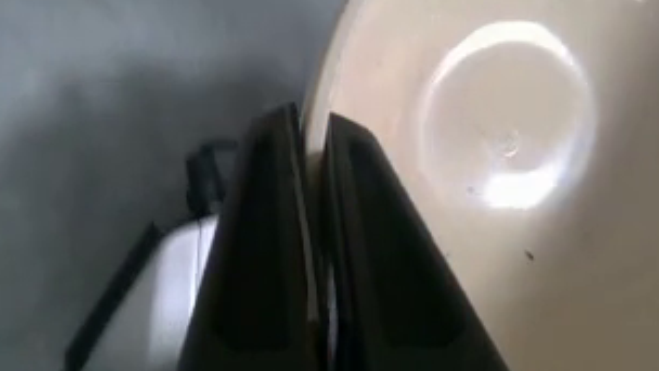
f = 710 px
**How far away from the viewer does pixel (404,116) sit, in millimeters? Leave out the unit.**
160

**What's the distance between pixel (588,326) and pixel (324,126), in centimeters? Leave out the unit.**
9.6

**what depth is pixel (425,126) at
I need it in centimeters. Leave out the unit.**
16.5

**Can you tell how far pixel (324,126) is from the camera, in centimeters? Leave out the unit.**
11.2

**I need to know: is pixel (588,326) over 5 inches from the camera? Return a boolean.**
true

